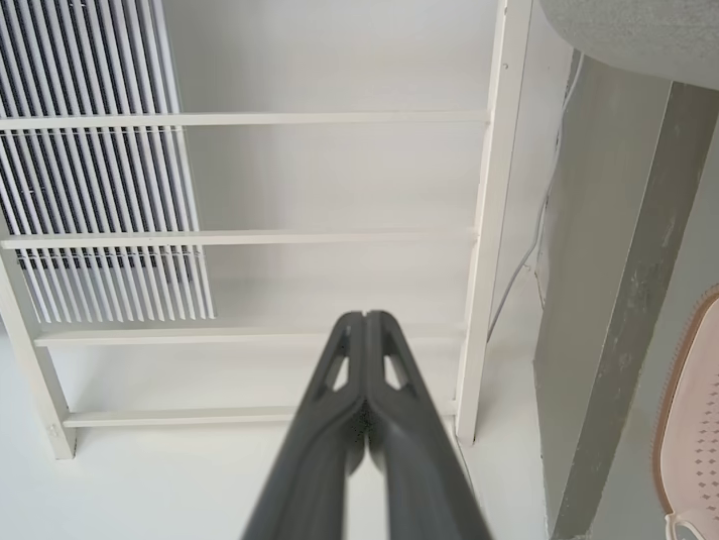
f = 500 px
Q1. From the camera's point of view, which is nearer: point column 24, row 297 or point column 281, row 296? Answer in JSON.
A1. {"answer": "point column 24, row 297"}

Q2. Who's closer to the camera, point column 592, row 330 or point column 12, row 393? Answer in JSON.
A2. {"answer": "point column 592, row 330"}

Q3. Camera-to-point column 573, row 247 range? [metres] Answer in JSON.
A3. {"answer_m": 0.899}

